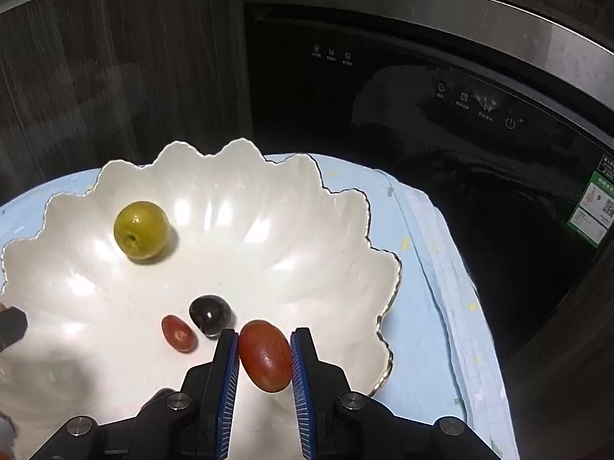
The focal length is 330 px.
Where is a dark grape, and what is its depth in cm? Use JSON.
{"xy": [210, 315], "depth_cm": 21.0}
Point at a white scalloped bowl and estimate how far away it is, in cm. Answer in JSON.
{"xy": [287, 254], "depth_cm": 25.8}
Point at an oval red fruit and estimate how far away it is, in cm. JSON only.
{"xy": [265, 355], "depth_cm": 10.9}
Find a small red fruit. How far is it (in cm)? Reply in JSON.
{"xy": [179, 332], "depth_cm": 20.9}
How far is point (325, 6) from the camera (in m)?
0.337
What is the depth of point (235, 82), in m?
0.580
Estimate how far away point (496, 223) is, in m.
0.307
